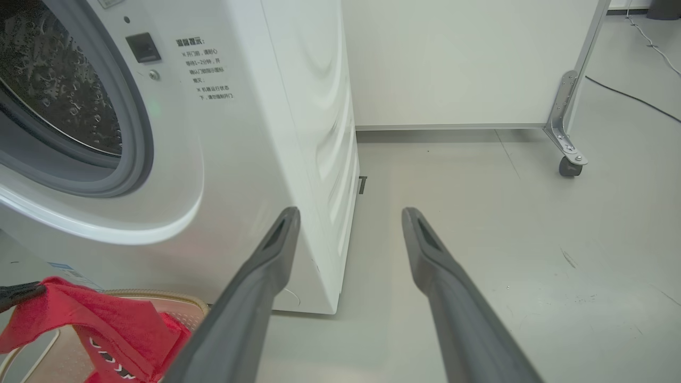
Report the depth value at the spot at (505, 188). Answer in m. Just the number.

0.698

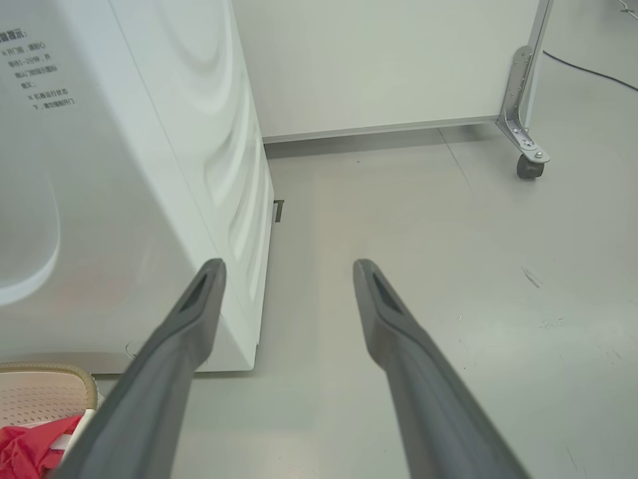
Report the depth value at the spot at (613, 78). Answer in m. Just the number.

1.145

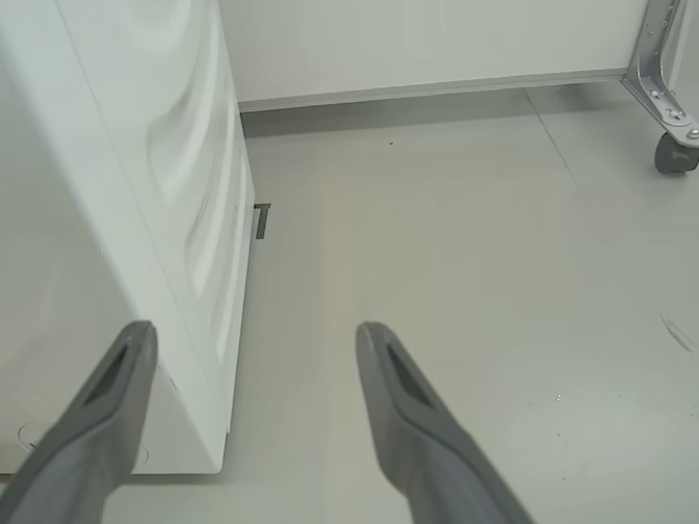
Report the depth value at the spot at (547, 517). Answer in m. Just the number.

0.455

